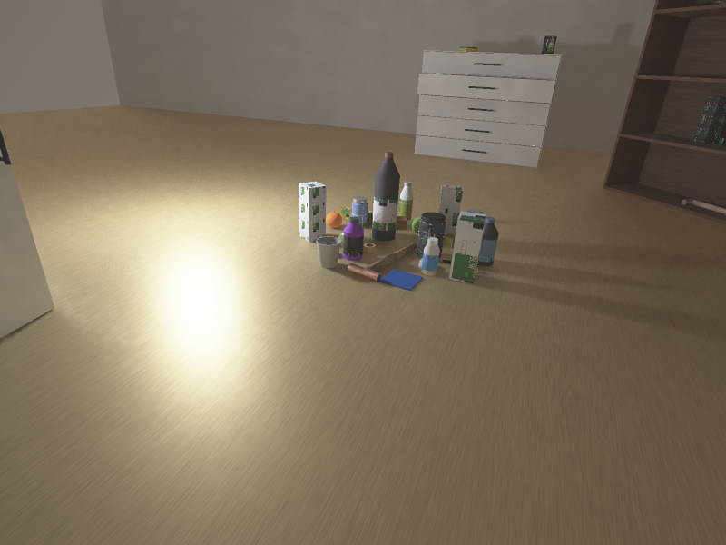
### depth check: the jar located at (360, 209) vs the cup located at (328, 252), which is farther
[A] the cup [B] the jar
[B] the jar

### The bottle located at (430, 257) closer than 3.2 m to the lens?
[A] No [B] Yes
[B] Yes

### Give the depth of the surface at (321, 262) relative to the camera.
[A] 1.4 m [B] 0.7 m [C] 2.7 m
[A] 1.4 m

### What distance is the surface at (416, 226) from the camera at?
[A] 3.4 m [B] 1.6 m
[B] 1.6 m

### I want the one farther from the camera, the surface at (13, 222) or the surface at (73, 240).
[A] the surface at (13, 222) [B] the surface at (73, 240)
[B] the surface at (73, 240)

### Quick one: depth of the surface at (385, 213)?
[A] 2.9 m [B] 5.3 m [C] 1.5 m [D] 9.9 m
[C] 1.5 m

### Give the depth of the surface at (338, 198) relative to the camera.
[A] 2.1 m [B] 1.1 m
[A] 2.1 m

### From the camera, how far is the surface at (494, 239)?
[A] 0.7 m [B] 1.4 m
[B] 1.4 m

